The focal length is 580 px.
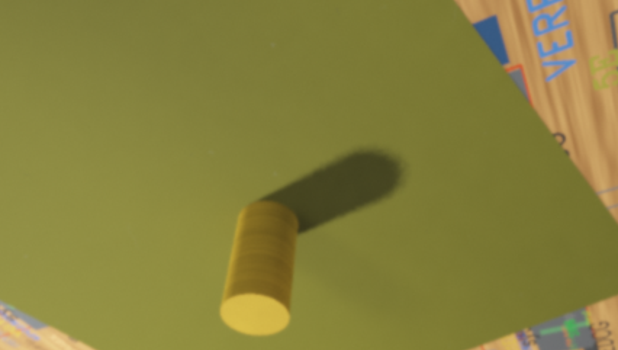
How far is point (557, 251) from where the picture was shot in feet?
1.01

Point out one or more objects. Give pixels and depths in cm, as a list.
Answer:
- cylinder (261, 269): 26.0 cm

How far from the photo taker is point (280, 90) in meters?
0.25

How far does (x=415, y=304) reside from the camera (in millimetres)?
344

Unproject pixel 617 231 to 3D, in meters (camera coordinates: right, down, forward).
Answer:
(0.157, 0.030, 0.296)

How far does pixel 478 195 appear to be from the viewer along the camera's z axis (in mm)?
285

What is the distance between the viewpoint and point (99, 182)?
293 mm

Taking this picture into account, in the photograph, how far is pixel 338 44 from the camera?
0.779 feet

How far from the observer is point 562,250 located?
30.7 cm

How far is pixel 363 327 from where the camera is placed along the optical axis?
36.3cm

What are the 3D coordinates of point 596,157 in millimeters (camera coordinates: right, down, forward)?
(131, -7, 267)
